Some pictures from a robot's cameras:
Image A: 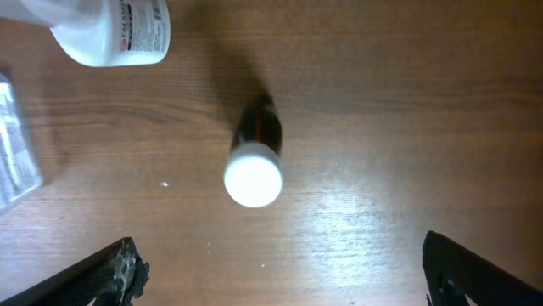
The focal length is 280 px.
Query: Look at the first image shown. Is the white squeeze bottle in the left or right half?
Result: left
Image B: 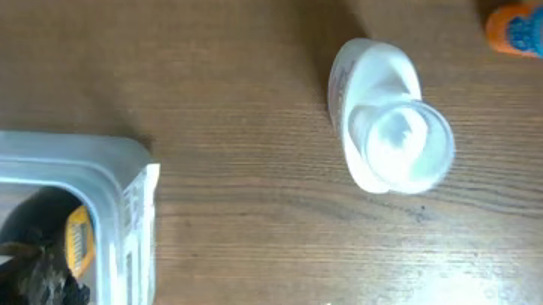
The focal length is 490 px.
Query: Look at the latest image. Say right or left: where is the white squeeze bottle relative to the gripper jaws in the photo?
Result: right
